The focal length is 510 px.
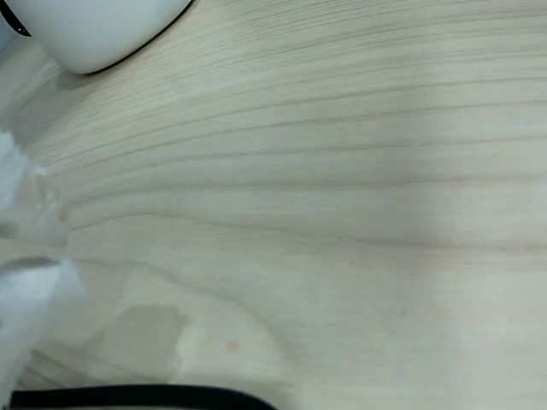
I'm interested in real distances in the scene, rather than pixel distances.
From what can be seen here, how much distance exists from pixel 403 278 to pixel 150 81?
0.117 m

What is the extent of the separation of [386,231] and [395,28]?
2.39 inches

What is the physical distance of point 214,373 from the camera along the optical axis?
3.15 inches

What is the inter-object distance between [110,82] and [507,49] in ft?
0.461

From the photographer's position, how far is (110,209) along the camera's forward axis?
0.122 metres

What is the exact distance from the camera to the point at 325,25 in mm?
131

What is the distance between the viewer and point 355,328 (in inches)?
2.93

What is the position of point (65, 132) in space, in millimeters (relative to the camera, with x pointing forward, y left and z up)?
(167, 85, 31)

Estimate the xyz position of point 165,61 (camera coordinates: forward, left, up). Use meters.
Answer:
(0.162, 0.045, 0.053)

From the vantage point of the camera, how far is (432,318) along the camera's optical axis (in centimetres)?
7.0

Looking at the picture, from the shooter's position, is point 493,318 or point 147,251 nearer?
point 493,318

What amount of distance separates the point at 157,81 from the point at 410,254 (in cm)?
11.0

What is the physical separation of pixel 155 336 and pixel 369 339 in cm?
4.2

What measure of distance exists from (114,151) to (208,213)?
52 mm

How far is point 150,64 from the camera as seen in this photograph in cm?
16.6

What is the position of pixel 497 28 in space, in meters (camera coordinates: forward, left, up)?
(0.101, -0.047, 0.044)

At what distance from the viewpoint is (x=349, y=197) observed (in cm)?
9.1

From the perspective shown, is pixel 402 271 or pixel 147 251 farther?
pixel 147 251

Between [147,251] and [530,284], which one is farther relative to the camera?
[147,251]

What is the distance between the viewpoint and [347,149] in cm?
9.8

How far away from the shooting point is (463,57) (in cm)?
10.0
